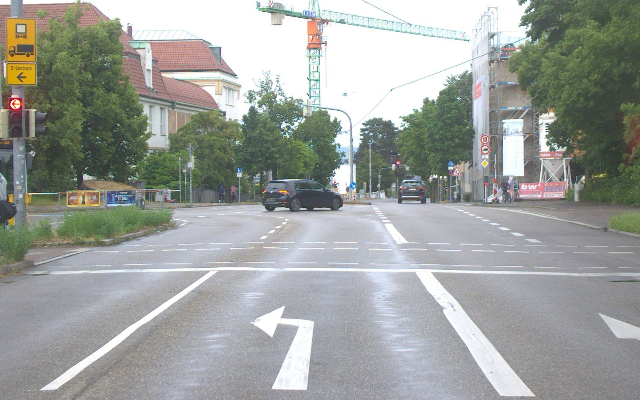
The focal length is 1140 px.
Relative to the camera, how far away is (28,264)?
1821cm

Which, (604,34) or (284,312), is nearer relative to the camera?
(284,312)

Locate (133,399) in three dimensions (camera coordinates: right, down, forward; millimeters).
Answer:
(-1261, 1380, 7797)

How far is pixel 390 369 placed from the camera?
9.09 m

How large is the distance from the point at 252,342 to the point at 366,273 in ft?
23.5

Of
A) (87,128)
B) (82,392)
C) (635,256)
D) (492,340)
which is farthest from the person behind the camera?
(87,128)

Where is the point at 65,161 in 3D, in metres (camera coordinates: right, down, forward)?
(-14.99, -2.02, 67.91)

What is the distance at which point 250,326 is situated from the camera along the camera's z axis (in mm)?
11434

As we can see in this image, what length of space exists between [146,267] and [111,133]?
187 ft

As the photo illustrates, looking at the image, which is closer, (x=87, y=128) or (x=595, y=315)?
(x=595, y=315)

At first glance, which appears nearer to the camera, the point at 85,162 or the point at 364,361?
the point at 364,361

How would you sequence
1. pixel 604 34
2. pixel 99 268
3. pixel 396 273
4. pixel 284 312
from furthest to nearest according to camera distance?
1. pixel 604 34
2. pixel 99 268
3. pixel 396 273
4. pixel 284 312

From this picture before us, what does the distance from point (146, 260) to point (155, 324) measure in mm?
9050

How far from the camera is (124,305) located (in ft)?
44.4

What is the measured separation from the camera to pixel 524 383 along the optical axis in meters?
8.55

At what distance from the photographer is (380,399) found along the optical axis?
787 cm

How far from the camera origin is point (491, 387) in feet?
27.2

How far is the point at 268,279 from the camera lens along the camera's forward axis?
16879 millimetres

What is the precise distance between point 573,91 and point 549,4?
7810 mm

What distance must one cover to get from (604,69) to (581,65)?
42.1 inches

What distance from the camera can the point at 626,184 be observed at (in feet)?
191

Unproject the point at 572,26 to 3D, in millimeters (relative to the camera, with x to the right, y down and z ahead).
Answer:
(14123, -9359, 63417)

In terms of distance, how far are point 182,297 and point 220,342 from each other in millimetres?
3724
